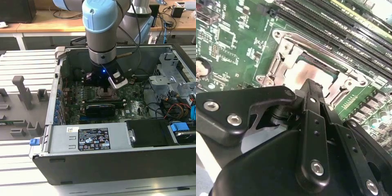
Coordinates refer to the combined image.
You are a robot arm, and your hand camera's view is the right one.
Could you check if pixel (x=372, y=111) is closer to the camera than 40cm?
Yes.
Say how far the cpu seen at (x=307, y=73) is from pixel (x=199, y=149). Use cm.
Around 11.2cm.
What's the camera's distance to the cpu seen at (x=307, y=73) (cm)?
Around 15.9cm.
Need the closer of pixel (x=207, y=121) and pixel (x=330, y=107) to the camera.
Pixel (x=207, y=121).
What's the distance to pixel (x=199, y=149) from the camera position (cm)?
Around 7.3cm.
